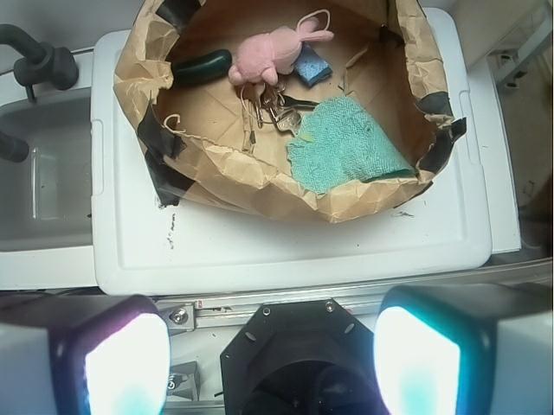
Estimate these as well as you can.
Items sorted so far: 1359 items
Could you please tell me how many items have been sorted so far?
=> So far, 1359 items have been sorted.
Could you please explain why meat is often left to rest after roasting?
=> Resting lets the juices settle back through the meat, so it stays moister when it is cut.
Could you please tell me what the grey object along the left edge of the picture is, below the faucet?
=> It is a grey sink basin.
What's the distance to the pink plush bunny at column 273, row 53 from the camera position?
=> About 0.26 meters.
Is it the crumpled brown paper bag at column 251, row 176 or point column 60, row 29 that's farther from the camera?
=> Point column 60, row 29.
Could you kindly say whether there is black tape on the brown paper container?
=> Yes, there is.
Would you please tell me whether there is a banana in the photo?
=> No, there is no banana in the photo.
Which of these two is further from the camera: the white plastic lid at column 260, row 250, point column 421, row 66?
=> The white plastic lid at column 260, row 250.
